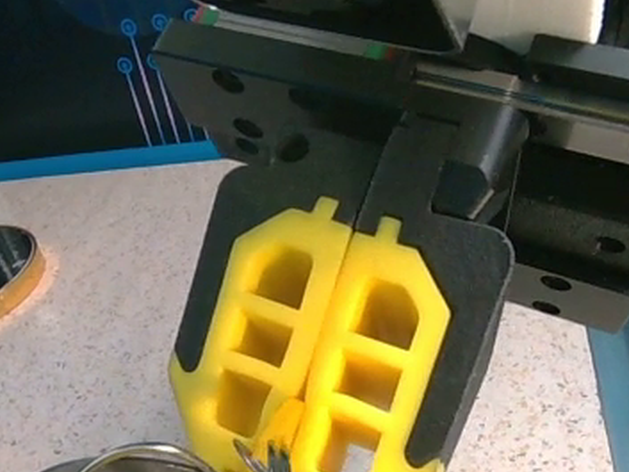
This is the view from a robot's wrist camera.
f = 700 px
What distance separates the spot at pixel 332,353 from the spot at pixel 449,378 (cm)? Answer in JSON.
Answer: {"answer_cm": 1.9}
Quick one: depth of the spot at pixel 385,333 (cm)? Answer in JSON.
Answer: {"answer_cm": 12.2}
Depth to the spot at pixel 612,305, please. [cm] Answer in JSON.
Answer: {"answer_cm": 14.6}
